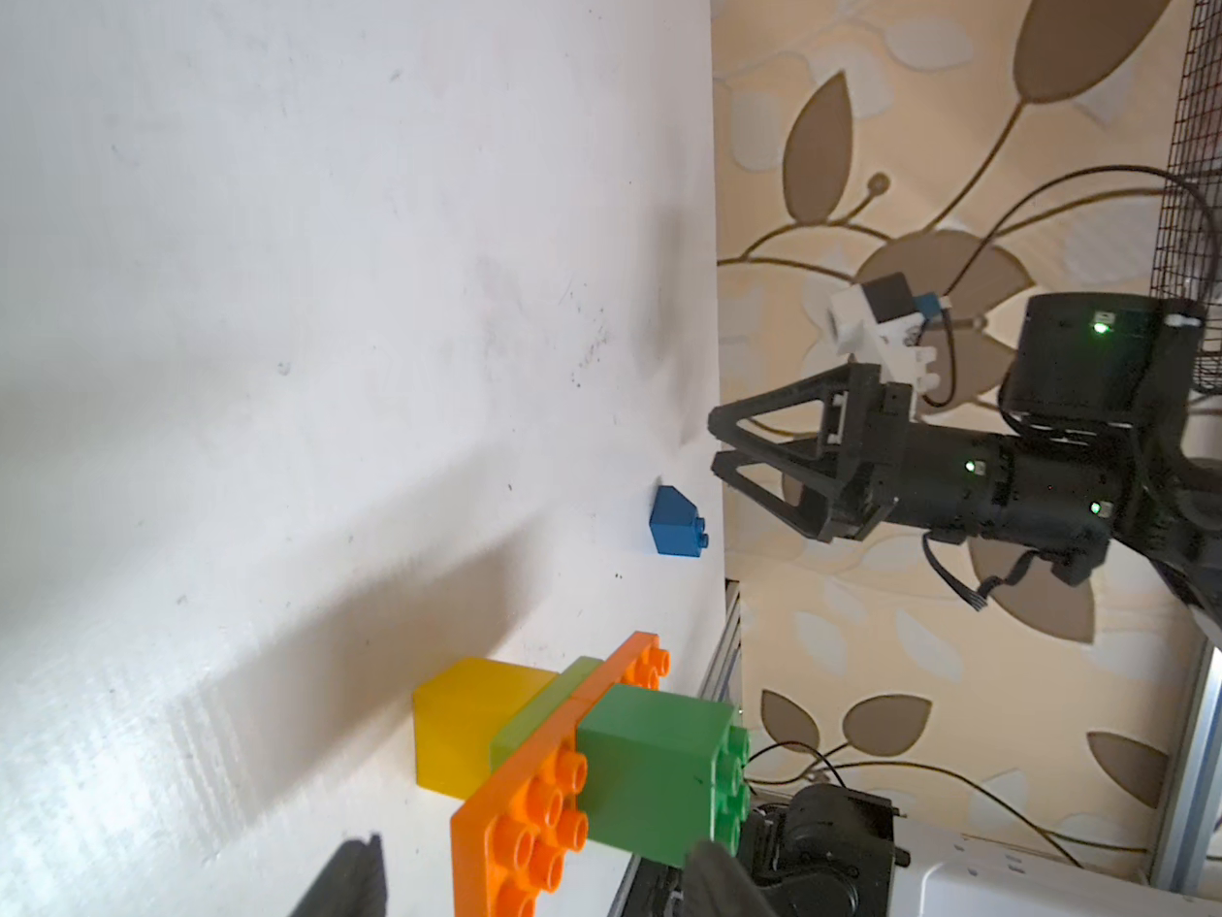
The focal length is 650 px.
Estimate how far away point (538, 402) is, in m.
0.274
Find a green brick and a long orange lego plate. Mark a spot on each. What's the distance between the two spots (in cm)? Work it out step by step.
Green brick: at (663, 797), depth ~ 16.7 cm
Long orange lego plate: at (521, 826), depth ~ 14.5 cm
Difference across the image ~ 3.6 cm
Depth difference = 16.7 - 14.5 = 2.2 cm
Distance = sqrt(difference across the image**2 + depth difference**2) = sqrt(3.6**2 + 2.2**2) = 4.2 cm
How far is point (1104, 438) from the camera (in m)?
0.349
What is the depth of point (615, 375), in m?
0.351
